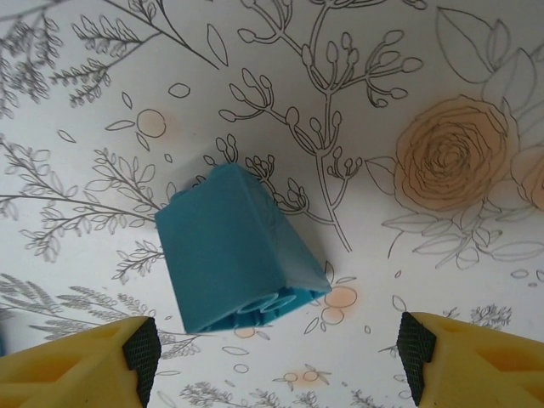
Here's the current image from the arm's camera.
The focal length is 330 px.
Input: Can you tell how far the spot at pixel (x=451, y=21) is from the camera? Answer in a sentence.
Output: Relative to the camera, the spot at pixel (x=451, y=21) sits at a depth of 92 mm.
Input: For this image, is the camera closer to the spot at pixel (x=257, y=45) or not, when compared with the spot at pixel (x=379, y=326)? Return a boolean.
Output: True
Input: In this picture, how far from the camera is the spot at pixel (x=438, y=75)? Answer in a sentence.
Output: In camera coordinates, the spot at pixel (x=438, y=75) has a depth of 97 mm.
Input: Say how far the spot at pixel (x=379, y=326) is from the spot at pixel (x=455, y=348). Answer in a sentence.
Output: The spot at pixel (x=379, y=326) and the spot at pixel (x=455, y=348) sit about 74 mm from each other.
Input: Camera-to-spot at pixel (x=511, y=106) range? Answer in a sentence.
Output: The depth of the spot at pixel (x=511, y=106) is 101 mm.
Input: Camera-to-spot at pixel (x=456, y=363) range? Answer in a sentence.
Output: The distance between the lens and the spot at pixel (x=456, y=363) is 66 mm.
